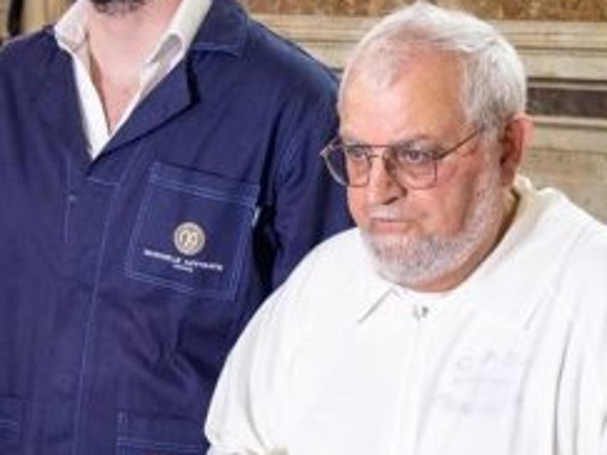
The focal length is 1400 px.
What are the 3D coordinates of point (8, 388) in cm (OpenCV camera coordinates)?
(-44, 24, 209)

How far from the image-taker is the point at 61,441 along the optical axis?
203cm

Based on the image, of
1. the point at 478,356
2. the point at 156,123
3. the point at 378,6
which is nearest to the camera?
the point at 478,356

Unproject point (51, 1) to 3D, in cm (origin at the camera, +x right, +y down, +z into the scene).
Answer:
(-131, -118, 744)

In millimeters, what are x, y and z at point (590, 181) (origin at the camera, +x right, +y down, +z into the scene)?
(856, -138, 4133)

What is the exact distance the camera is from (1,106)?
7.22 ft

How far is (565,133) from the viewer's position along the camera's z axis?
414 cm

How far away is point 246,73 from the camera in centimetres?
210

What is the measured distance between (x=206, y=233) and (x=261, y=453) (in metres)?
0.34

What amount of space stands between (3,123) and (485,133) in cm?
83

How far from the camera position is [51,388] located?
204cm

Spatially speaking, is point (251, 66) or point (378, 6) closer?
point (251, 66)

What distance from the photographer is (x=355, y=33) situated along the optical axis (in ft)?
14.9

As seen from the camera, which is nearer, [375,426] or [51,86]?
[375,426]

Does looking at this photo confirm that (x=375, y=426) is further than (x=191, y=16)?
No

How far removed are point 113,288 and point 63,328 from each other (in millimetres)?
96

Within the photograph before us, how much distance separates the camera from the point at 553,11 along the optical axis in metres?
4.05

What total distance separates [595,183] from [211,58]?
2.25 metres

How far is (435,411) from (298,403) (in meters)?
0.21

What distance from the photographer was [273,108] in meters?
2.08

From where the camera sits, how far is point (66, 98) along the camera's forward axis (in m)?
2.15

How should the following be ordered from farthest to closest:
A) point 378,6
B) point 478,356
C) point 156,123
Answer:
1. point 378,6
2. point 156,123
3. point 478,356

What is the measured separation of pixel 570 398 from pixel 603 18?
2450mm
